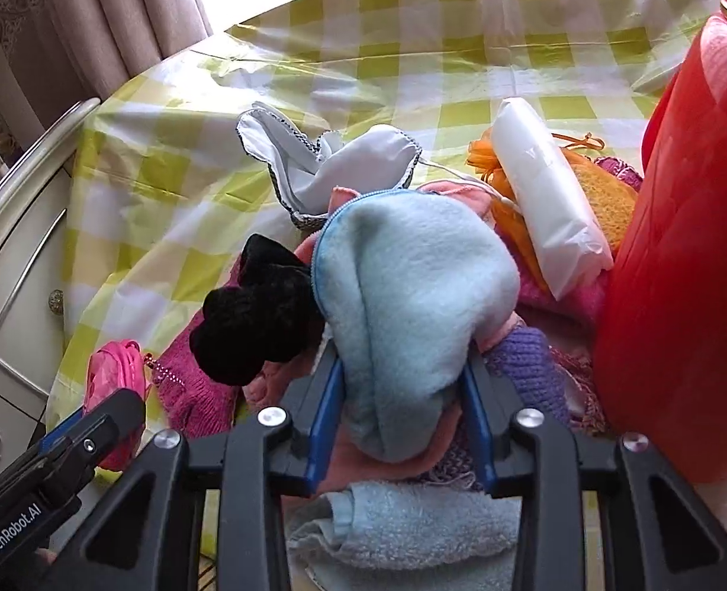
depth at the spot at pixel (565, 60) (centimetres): 32.4
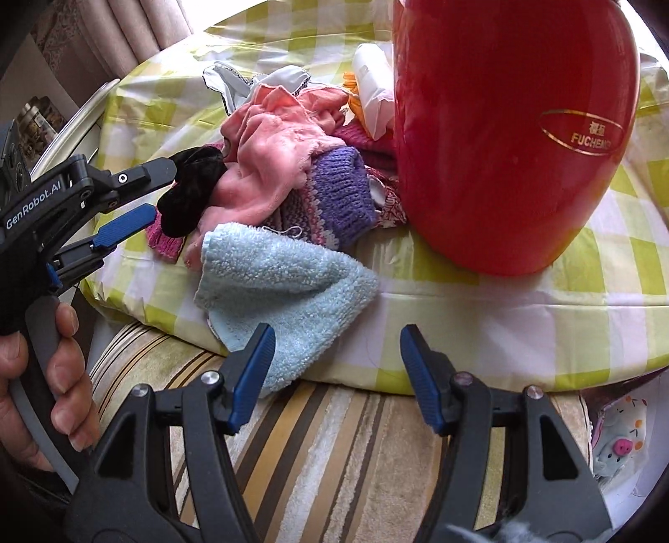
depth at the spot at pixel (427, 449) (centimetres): 9.6
